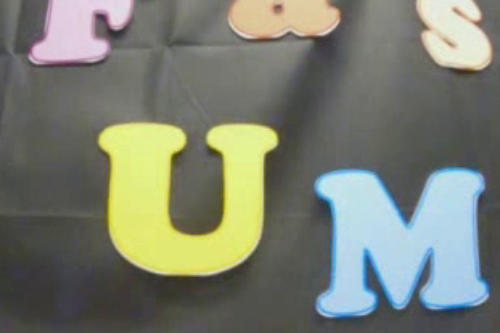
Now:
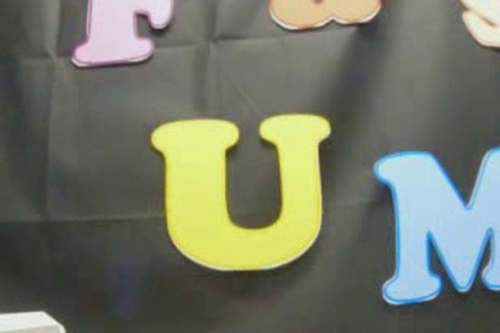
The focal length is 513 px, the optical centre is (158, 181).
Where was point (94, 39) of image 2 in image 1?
[51, 37]
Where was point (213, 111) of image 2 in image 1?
[162, 116]
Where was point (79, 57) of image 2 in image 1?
[35, 54]
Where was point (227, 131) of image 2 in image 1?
[175, 136]
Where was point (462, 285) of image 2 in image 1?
[398, 302]
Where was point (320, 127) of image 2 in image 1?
[268, 138]
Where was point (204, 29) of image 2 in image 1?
[161, 33]
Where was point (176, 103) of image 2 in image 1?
[126, 106]
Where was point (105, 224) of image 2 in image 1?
[47, 221]
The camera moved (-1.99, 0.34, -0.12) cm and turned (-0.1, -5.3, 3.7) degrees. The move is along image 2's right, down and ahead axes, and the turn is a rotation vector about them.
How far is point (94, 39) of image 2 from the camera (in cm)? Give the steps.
Match in image 1: (51, 37)
Lens distortion: too large to triangulate
Depth by eye: about 115.9 cm
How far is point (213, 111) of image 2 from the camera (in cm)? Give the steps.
Match in image 1: (162, 116)
Lens distortion: too large to triangulate
Depth by eye: about 103.5 cm
